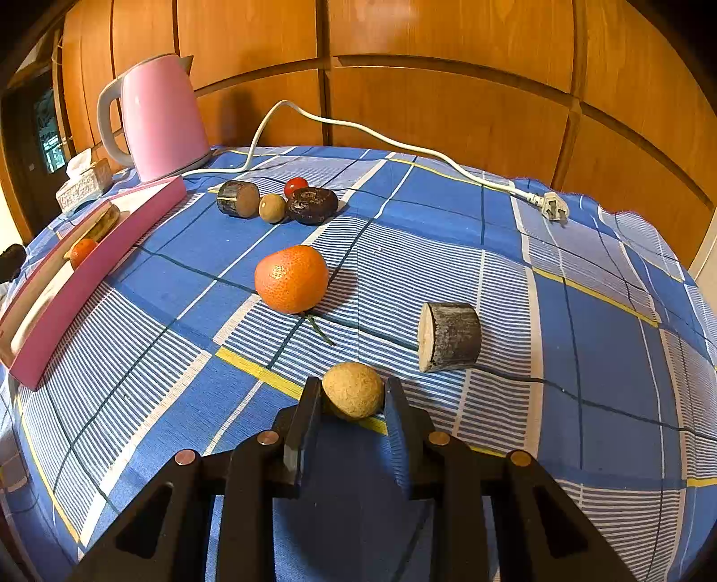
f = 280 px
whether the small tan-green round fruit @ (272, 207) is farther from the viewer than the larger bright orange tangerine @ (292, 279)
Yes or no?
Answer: Yes
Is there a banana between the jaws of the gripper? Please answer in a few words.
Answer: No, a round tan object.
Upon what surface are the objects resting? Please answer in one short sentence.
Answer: The objects rest on a table covered with a blue and white checked cloth.
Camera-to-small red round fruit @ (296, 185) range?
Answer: Approximately 241 mm.
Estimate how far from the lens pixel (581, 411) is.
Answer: Depth: 106 mm.
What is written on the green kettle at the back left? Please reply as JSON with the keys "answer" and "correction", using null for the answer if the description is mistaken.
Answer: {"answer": null, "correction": "The kettle is pink rather than green, and no writing is visible on it."}
